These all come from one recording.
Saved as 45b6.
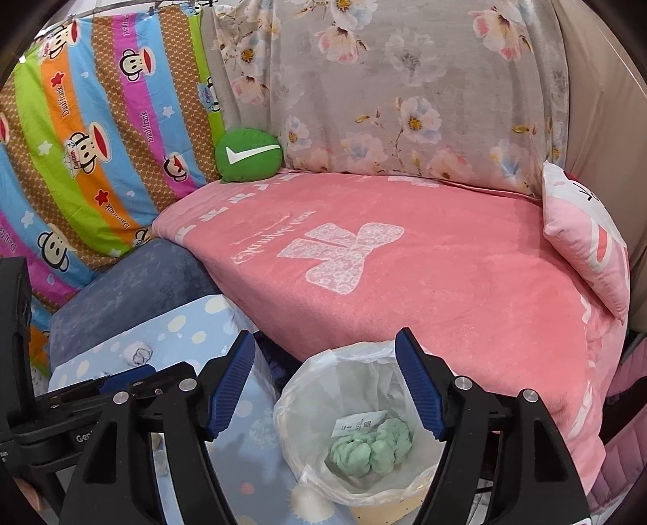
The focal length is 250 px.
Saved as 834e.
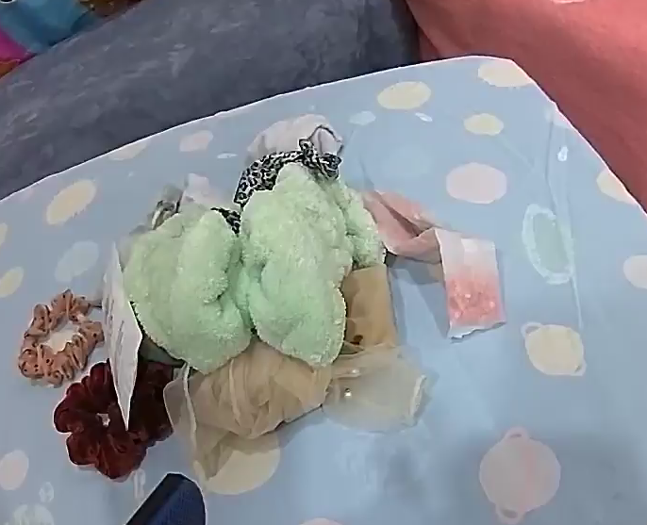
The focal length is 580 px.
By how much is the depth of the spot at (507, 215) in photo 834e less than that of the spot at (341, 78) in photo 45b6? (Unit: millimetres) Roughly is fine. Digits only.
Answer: 345
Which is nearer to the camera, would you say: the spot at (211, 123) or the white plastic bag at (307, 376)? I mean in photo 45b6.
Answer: white plastic bag at (307, 376)
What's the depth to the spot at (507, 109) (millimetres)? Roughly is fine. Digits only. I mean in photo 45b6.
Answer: 490
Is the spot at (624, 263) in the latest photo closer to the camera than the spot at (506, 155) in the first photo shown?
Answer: Yes.
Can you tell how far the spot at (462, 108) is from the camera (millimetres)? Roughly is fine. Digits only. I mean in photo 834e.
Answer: 492
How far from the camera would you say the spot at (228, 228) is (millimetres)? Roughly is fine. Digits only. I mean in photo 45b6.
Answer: 726
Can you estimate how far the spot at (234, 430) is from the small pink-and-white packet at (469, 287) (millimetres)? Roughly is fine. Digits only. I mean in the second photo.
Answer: 152
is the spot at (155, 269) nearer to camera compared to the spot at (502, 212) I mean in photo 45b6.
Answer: No.
